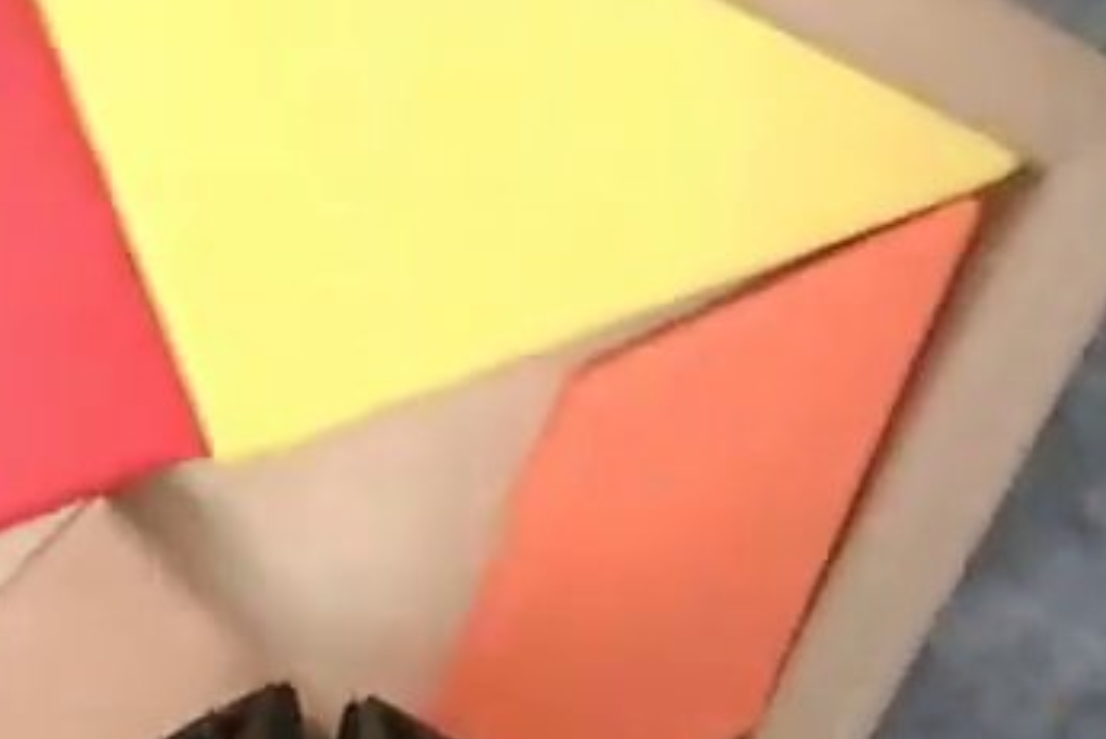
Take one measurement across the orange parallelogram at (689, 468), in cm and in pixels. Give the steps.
True span ≈ 2.6 cm
Opposite edges: (555, 404), (838, 539)
Span in the image = √((838 − 555)² + (539 − 404)²) = 314 px
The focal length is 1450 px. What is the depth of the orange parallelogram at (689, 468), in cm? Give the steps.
Distance = focal length × true span ÷ span in the image = 1450 × 2.6 ÷ 314 = 12.0 cm
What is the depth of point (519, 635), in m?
0.120
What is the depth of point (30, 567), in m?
0.120
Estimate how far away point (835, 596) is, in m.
0.120
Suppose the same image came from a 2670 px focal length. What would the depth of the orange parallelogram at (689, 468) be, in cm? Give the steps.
Distance = focal length × true span ÷ span in the image = 2670 × 2.6 ÷ 314 = 22.1 cm
